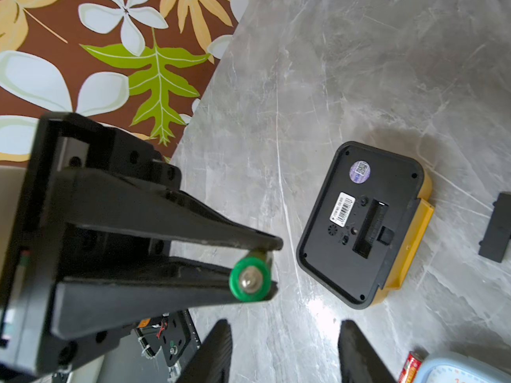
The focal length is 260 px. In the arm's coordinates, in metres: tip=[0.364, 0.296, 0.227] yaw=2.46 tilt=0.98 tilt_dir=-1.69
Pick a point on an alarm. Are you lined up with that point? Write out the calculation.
Alarm: at (359, 222)
Where the gripper would land if it went straight down: (423, 299)
Gap right in the image: about -0.042 m
Gap up in the image: about 0.070 m
Image right, in the arm's axes = (cos(yaw), sin(yaw)) = (cos(2.46), sin(2.46)) = (-0.777, 0.630)
Image up, in the arm's axes = (-sin(yaw), cos(yaw)) = (-0.630, -0.777)
Move = gap right * image right + gap up * image up = -0.042 * (-0.777, 0.630) + 0.070 * (-0.630, -0.777) = (-0.011, -0.081) m
Target = tip + move = (0.364, 0.296) + (-0.011, -0.081) = (0.353, 0.215) m
Distance to move = sqrt((-0.011)^2 + (-0.081)^2) = 0.082 m
Lined up (within 0.02 m)? 0.082 >= 0.02, so no
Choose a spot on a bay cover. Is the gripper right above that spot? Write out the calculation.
Bay cover: at (500, 227)
Where the gripper would land if it went straight down: (423, 299)
Gap right in the image: about 0.069 m
Gap up in the image: about 0.057 m
Image right, in the arm's axes = (cos(yaw), sin(yaw)) = (cos(2.46), sin(2.46)) = (-0.777, 0.630)
Image up, in the arm's axes = (-sin(yaw), cos(yaw)) = (-0.630, -0.777)
Move = gap right * image right + gap up * image up = 0.069 * (-0.777, 0.630) + 0.057 * (-0.630, -0.777) = (-0.090, -0.001) m
Target = tip + move = (0.364, 0.296) + (-0.090, -0.001) = (0.274, 0.295) m
Distance to move = sqrt((-0.090)^2 + (-0.001)^2) = 0.090 m
Lined up (within 0.02 m)? 0.090 >= 0.02, so no
